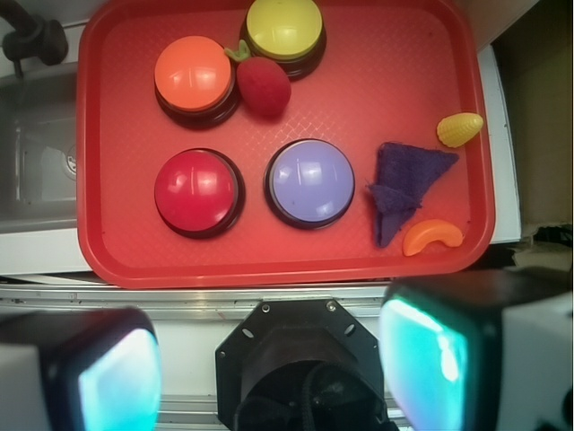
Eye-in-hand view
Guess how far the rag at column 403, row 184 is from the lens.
Close to 28.0 cm.
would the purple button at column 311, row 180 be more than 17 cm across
No.
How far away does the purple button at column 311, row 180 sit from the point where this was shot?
Approximately 26.6 cm.
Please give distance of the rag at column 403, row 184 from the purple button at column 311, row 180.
Roughly 9.1 cm in a straight line.
